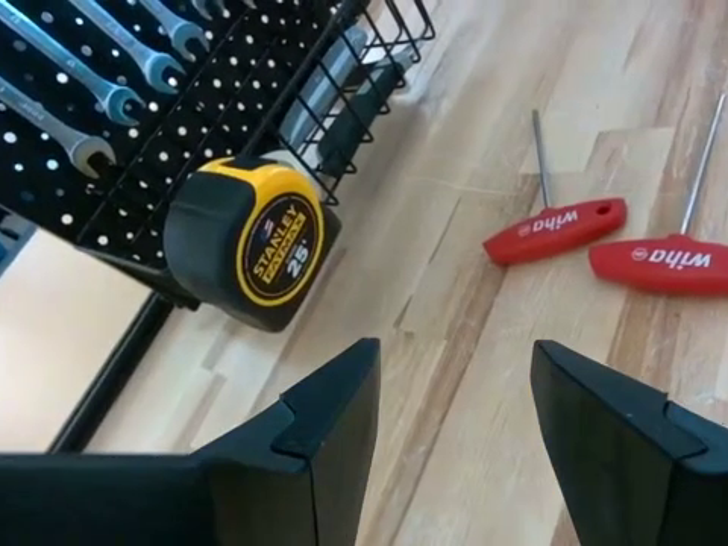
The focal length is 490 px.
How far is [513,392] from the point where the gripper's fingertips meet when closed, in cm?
14.6

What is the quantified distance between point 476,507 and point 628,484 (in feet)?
0.573

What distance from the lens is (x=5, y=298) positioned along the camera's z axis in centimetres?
82.1

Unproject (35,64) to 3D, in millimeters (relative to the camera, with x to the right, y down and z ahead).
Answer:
(-203, -130, 325)

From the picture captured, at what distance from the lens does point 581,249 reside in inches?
10.08

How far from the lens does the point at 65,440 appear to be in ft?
1.479

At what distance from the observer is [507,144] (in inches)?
13.16

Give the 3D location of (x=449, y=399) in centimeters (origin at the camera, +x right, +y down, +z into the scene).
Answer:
(4.6, 6.7, 25.7)

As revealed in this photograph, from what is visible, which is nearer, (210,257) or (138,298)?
(210,257)

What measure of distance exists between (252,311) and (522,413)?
145 mm

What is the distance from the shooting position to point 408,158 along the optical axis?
0.394 m

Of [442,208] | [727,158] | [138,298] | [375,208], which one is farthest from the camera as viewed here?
[138,298]

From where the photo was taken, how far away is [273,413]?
0.238 feet

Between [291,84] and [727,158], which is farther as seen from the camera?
[291,84]

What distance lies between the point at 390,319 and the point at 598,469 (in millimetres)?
242

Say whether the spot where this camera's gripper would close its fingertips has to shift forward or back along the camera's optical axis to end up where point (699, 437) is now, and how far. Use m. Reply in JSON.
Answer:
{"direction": "back", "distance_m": 0.050}

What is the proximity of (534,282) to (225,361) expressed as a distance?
24.9cm

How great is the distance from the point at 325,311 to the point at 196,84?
21.0 cm

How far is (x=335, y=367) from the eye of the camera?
90mm

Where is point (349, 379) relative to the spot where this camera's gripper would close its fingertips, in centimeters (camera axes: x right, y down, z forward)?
(-2.3, -0.2, -2.4)

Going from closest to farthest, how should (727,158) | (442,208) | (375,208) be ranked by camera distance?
(727,158) → (442,208) → (375,208)

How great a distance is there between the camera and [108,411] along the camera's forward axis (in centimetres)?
45.7

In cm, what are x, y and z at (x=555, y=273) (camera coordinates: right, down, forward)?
(10.4, 0.0, 25.8)

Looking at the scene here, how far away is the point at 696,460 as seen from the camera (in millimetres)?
53

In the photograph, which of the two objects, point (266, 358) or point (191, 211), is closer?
point (191, 211)

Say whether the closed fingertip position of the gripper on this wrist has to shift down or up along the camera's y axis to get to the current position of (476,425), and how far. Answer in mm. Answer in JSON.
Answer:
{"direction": "down", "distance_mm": 56}

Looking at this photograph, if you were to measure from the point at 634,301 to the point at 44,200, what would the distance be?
36.3cm
